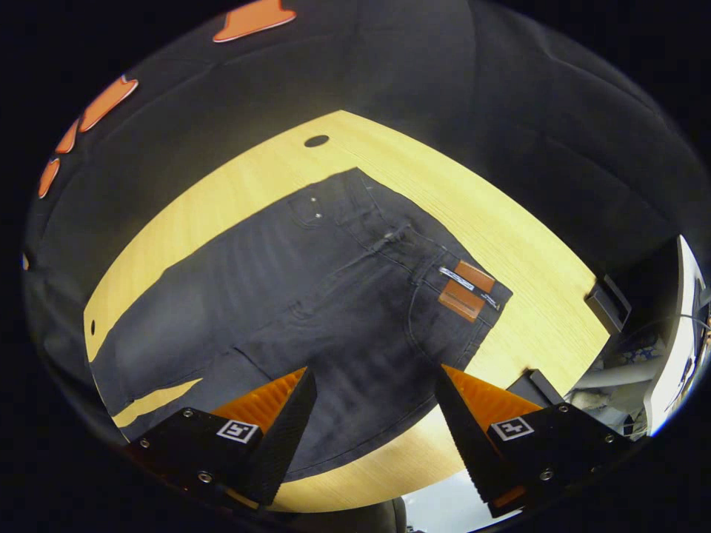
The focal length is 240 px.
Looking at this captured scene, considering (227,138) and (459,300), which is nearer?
(459,300)

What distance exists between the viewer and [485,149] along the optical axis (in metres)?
0.597

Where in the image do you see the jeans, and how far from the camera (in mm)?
(310, 311), 249 mm

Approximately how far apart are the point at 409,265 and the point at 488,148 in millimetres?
653

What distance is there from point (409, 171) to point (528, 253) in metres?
0.233

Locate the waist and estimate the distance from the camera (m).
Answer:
[413,252], 0.266 m

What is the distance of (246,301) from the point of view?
0.875 feet

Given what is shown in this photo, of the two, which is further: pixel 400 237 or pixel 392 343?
pixel 400 237

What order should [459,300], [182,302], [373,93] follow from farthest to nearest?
[373,93] → [182,302] → [459,300]

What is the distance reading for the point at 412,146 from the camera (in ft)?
1.293

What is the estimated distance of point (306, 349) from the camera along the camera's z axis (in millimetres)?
227

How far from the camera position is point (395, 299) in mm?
240

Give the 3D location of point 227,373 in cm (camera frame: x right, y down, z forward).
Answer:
(-15.1, 13.7, 21.8)

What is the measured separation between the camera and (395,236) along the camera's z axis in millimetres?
283

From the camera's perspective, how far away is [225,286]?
28.1cm

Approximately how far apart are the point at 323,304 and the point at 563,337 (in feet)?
0.972

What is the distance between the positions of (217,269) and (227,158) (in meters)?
0.381

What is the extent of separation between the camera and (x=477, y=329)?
21.5 centimetres

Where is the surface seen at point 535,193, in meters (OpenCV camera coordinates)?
(0.613, -0.294, 0.606)
